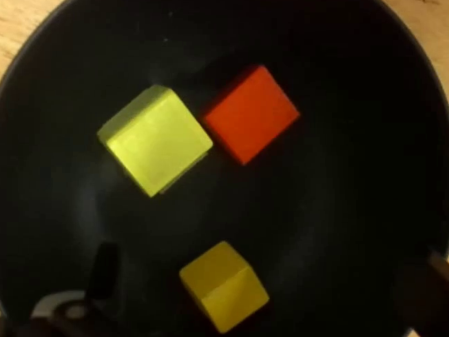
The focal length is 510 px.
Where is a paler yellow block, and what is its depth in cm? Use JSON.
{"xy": [158, 143], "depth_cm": 19.9}
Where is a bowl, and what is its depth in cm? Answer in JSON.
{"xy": [350, 182], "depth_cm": 22.7}
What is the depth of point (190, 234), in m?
0.238
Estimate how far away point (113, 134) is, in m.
0.196
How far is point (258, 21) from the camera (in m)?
0.196
